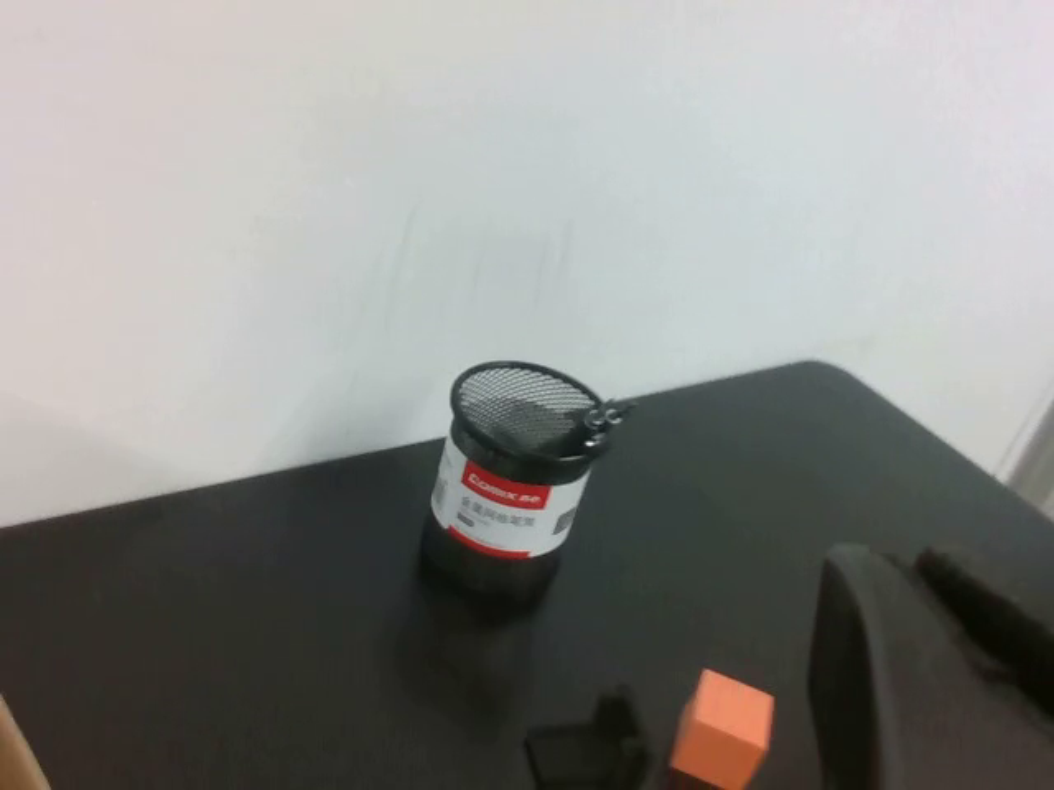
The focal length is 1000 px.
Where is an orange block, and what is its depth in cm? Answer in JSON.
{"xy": [720, 731], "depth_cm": 46.2}
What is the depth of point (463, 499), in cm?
52.7
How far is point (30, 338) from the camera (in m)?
0.456
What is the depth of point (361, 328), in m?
0.559
